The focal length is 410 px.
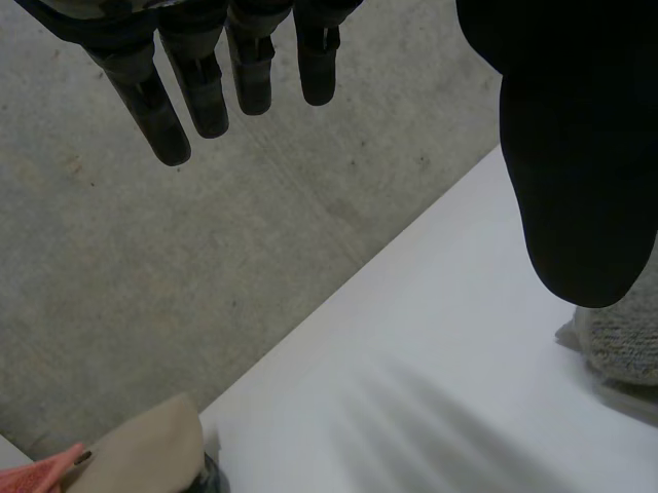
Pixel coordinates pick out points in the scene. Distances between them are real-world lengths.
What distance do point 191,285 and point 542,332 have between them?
1.667ft

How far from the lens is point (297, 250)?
684mm

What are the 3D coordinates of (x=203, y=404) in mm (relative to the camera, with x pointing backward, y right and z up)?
(-652, -206, -251)

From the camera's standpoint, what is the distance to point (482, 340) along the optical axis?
0.334 meters

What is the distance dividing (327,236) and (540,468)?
51.3 centimetres

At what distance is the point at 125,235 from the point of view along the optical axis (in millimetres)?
607

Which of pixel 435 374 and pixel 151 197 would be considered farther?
pixel 151 197

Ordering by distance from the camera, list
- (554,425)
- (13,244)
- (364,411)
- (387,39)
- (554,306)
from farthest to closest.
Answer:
(387,39) > (13,244) > (364,411) > (554,306) > (554,425)

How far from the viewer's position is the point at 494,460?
0.242m

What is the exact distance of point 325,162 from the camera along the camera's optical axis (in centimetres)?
69.0

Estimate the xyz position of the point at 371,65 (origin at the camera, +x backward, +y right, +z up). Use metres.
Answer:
(-0.703, 0.073, 0.324)

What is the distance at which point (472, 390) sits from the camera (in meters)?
0.298

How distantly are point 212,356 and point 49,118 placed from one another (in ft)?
1.396

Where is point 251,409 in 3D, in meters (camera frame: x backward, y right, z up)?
(-0.530, -0.104, -0.210)

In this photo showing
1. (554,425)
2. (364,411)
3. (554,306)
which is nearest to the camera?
(554,425)

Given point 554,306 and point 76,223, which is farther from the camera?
point 76,223

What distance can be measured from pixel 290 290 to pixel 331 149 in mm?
250

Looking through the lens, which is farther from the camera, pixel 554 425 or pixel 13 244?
pixel 13 244

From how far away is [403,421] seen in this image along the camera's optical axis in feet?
1.047

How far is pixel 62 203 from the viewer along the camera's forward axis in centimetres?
58.1

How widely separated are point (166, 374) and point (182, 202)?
272mm

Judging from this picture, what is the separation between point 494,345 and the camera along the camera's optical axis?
0.319 m

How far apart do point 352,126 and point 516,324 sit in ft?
1.570
